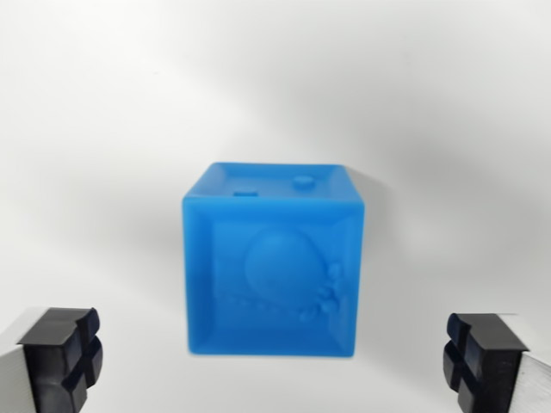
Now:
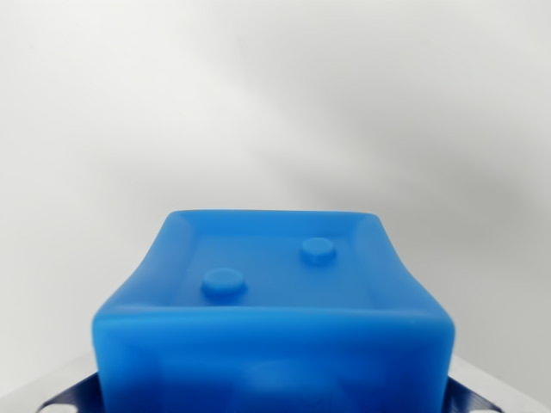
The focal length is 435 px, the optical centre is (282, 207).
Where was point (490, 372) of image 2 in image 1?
out of view
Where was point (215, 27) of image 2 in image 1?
[378, 43]
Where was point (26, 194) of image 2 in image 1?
[143, 243]
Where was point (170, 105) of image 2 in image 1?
[316, 137]
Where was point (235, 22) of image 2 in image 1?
[402, 37]
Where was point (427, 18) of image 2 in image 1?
out of view
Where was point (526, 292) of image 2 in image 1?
out of view
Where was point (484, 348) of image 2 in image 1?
out of view
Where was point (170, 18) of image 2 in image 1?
[323, 35]
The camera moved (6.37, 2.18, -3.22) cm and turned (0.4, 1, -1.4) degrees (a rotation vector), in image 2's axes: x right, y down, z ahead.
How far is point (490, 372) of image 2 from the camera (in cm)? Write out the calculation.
Same point in image 1: out of view, so can't triangulate
Depth ~ 24.6 cm
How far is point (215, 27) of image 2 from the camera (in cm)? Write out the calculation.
Same point in image 1: (378, 43)
Lens distortion: small
Corrected for the turn = (378, 43) rotated by (-0.4, -1, 1.4) degrees = (374, 49)
Disparity in x = 374 - 215 = 159 px
Pixels from centre = 374 - 282 = 92 px
Depth = (focal length * move right - pixels from centre * move ahead) / disparity = (435 * 6.37 - 92 * (-3.22)) / 159 = (2770.95 - (-296.24)) / 159 = 3067.19 / 159 = 19.3 cm
